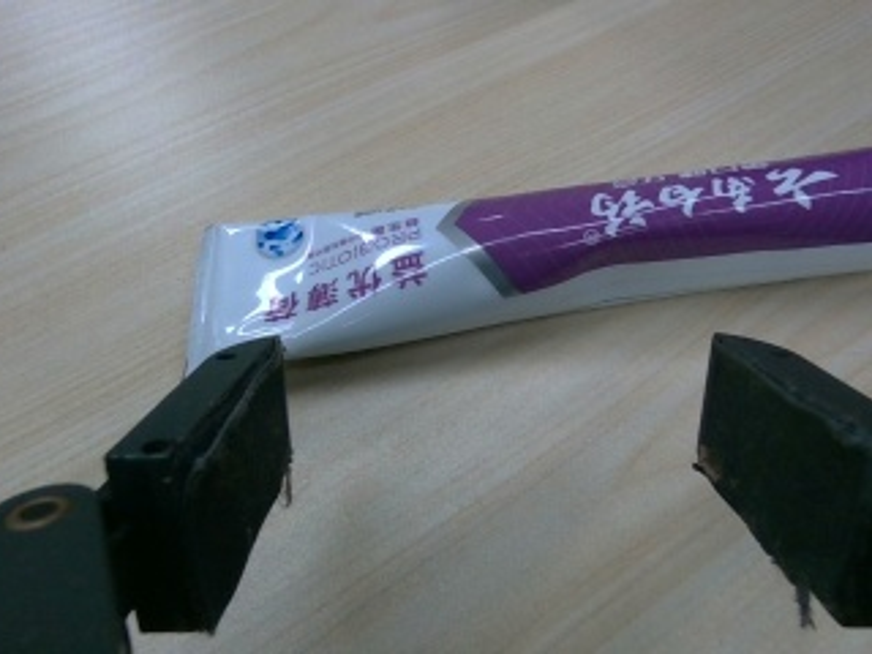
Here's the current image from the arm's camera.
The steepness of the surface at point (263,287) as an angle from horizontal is 6 deg.
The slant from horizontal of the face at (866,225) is 57 deg.
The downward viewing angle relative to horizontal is 60 deg.
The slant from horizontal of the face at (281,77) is 0 deg.
